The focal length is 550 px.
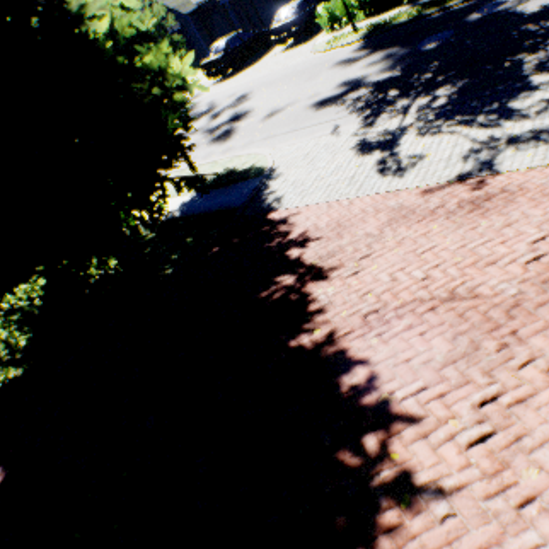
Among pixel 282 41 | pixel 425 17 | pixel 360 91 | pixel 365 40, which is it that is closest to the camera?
pixel 360 91

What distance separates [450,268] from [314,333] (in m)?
1.88

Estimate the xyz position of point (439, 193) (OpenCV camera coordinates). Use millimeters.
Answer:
(2761, -1350, 8721)

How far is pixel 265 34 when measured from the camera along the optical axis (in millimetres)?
30541

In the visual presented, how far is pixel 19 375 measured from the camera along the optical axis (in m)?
10.0

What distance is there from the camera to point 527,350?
4.82 metres

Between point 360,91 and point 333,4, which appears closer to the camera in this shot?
point 360,91

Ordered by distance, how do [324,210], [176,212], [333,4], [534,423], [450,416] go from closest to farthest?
[534,423] < [450,416] < [324,210] < [176,212] < [333,4]

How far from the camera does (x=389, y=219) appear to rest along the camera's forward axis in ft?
28.5

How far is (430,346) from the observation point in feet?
18.1

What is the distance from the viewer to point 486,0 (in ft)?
55.9

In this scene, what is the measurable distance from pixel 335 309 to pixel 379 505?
10.3 ft

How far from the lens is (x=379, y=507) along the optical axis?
4187mm

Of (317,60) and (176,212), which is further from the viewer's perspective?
(317,60)

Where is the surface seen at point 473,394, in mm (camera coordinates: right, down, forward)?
(1775, 1060, 4686)

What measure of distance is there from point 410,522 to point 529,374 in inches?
65.7

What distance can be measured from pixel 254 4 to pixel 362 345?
37169mm

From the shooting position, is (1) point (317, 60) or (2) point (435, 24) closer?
(2) point (435, 24)

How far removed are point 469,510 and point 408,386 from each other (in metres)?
1.51

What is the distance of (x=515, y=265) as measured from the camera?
604 cm

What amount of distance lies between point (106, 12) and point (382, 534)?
9756 millimetres

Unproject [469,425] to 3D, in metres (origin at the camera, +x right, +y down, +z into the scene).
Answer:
(1.64, 1.25, 4.42)

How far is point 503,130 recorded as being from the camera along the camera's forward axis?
9259mm
